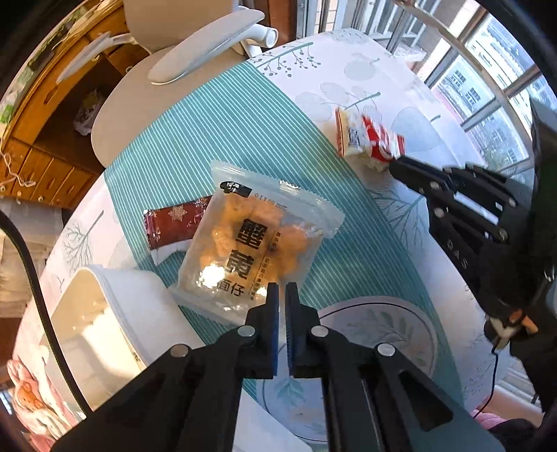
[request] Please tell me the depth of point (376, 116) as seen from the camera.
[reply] Roughly 7.4 inches.
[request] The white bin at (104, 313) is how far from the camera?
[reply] I'd estimate 7.3 inches.
